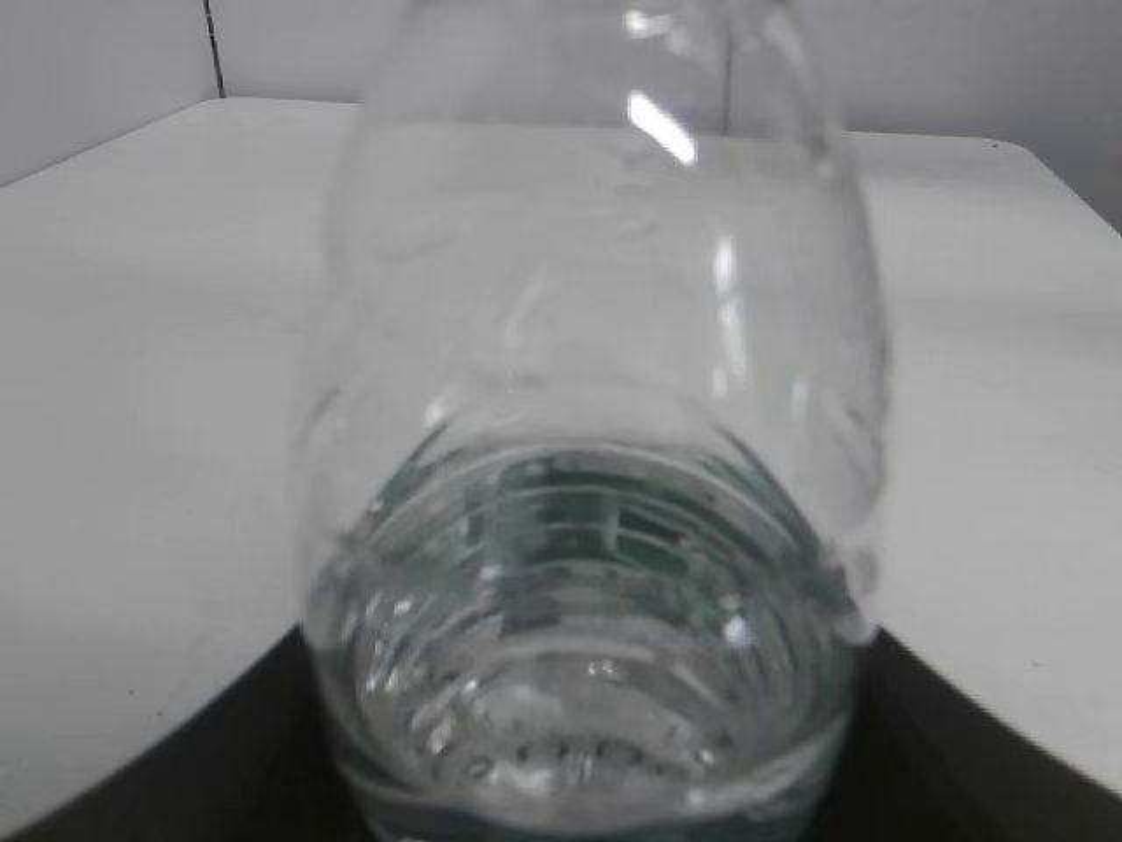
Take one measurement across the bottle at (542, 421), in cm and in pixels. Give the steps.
Physical span ≈ 19.6 cm
Opposite edges: (302, 421), (882, 421)
Apparent span = 882 - 302 = 580 px
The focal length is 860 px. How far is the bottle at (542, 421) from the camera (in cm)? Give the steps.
Depth = focal length × physical span / apparent span = 860 × 19.6 / 580 = 29.1 cm
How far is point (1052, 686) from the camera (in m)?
0.20
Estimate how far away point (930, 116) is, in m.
0.57
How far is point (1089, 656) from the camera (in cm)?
20.7
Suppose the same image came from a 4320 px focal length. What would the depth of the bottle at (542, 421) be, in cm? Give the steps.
Depth = focal length × physical span / apparent span = 4320 × 19.6 / 580 = 146.0 cm
